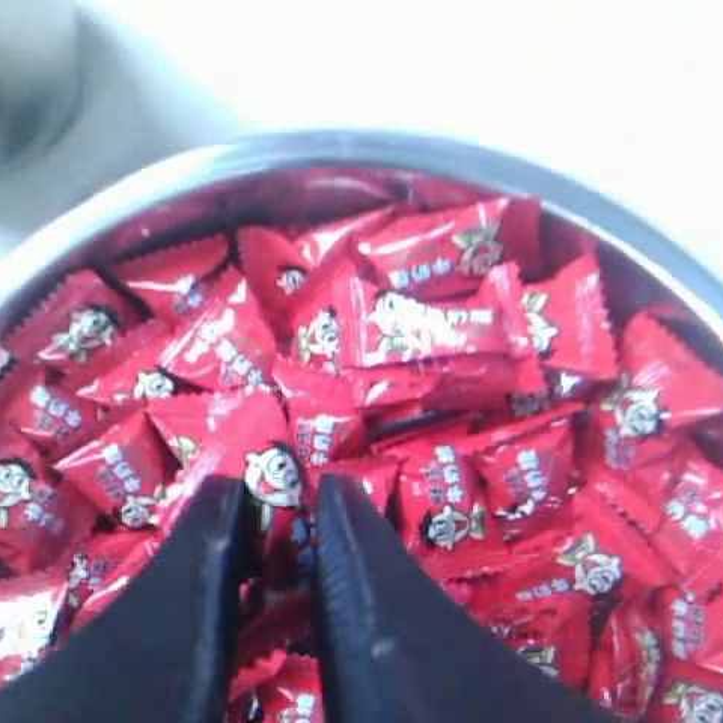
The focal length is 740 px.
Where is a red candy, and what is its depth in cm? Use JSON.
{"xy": [167, 279], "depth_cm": 18.6}
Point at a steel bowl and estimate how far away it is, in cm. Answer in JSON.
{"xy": [294, 176], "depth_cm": 17.3}
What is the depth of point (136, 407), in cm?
18.7
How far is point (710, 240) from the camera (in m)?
0.20
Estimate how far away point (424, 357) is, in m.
0.17
